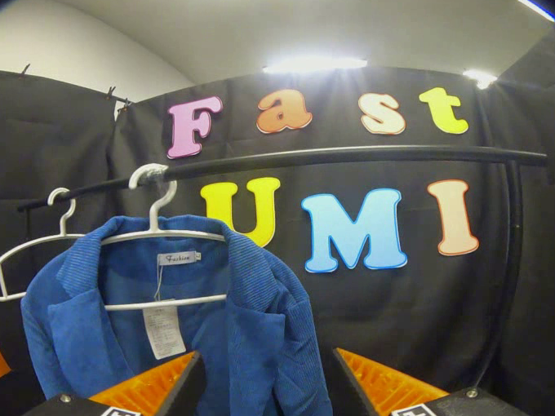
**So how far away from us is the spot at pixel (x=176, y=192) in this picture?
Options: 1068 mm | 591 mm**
1068 mm

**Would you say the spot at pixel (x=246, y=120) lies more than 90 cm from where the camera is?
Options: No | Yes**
Yes

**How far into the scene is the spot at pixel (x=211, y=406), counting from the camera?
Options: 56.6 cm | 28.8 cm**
28.8 cm

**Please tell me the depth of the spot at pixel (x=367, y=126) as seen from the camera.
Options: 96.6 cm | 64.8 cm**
96.6 cm

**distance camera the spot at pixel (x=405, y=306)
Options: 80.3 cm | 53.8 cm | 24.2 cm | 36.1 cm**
80.3 cm

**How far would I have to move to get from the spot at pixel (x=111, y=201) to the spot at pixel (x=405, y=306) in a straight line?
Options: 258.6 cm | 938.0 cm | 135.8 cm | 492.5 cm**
135.8 cm

